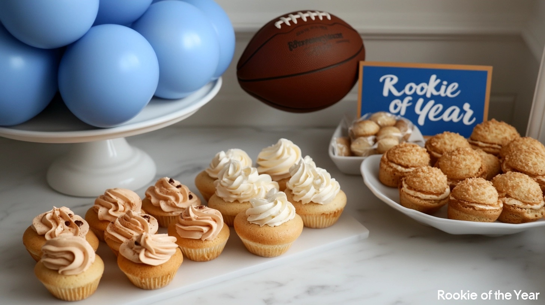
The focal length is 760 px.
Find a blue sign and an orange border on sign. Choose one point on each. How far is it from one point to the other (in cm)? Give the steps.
Blue sign: at (426, 94), depth ≈ 129.8 cm
Orange border on sign: at (428, 67), depth ≈ 128.6 cm
Offset in the image plane ≈ 4.5 cm
Depth offset = 129.8 - 128.6 = 1.2 cm
Total distance = √(offset in the image plane² + depth offset²) = √(4.5² + 1.2²) = 4.7 cm
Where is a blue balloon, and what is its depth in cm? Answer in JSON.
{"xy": [108, 76], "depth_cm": 100.3}
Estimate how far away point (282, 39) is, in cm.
124.9
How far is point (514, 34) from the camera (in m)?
1.362
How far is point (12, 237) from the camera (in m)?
1.098
